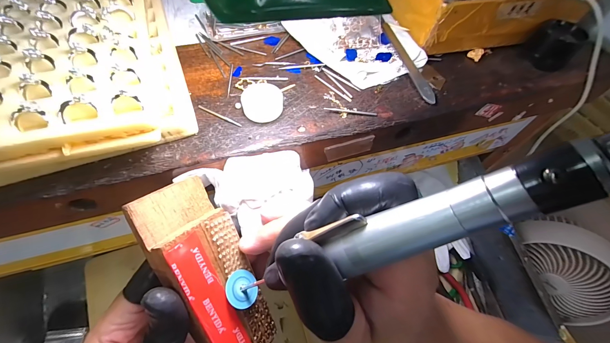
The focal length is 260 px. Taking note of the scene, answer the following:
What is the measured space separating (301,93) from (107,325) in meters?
0.212

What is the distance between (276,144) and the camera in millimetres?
204

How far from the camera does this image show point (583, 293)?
0.444m

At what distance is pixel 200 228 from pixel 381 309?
0.356ft

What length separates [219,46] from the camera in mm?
261

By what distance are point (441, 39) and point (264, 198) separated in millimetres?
216

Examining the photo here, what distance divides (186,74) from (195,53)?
3.0 centimetres

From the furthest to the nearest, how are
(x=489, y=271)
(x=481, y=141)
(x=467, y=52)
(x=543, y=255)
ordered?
1. (x=543, y=255)
2. (x=489, y=271)
3. (x=481, y=141)
4. (x=467, y=52)

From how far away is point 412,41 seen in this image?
10.12 inches

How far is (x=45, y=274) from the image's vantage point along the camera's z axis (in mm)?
365

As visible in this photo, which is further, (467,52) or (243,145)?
(467,52)

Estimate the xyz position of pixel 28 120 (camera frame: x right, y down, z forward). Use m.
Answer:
(-0.170, -0.031, 0.162)

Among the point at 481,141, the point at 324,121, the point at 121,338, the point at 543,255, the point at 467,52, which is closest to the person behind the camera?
the point at 121,338

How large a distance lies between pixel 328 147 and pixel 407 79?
0.103 metres

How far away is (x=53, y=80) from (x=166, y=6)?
0.579 ft

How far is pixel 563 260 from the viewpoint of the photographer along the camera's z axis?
0.442 m

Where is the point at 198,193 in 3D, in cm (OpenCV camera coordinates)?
(-7.0, 1.4, 17.4)

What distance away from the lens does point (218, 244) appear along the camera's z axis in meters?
0.166

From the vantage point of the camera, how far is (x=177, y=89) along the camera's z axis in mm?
217

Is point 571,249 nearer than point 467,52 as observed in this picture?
No

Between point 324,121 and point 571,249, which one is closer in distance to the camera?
point 324,121

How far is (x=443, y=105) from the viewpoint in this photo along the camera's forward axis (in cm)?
23.1

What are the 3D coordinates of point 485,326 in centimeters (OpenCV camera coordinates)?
(13.5, 11.7, 19.9)
